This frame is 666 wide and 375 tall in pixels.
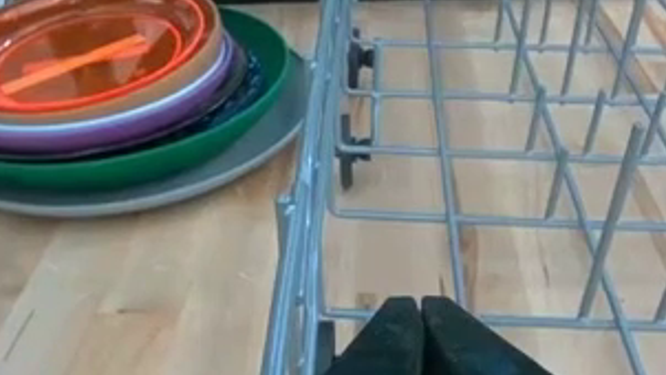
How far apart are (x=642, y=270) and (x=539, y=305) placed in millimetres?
62

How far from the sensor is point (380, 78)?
1.827 ft

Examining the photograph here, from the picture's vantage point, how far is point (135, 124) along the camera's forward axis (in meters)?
0.42

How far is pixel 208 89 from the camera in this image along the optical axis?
45.0cm

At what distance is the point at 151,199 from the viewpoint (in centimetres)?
42.2

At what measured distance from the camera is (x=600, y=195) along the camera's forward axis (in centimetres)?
41.7

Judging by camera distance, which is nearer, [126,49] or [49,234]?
[49,234]

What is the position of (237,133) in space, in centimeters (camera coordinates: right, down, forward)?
(-5.9, -3.3, 45.2)

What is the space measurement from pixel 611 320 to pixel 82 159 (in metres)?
0.30

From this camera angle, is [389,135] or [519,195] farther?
[389,135]

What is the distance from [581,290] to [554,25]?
0.34 metres

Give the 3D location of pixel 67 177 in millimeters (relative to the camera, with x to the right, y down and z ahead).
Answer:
(-150, -5, 415)

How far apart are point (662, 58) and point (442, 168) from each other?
24.4 cm

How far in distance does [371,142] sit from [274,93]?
0.243 ft

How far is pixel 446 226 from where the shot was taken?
405 millimetres

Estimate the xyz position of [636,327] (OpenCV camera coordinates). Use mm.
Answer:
(139, 64, 319)

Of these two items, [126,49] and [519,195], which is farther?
[126,49]

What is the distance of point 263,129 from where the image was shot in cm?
46.8

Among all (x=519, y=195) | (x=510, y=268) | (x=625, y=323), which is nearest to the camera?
(x=625, y=323)

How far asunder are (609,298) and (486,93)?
0.23 meters

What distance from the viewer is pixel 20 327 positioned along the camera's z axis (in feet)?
1.19

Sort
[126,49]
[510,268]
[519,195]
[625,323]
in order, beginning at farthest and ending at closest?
[126,49], [519,195], [510,268], [625,323]

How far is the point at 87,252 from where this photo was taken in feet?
1.34
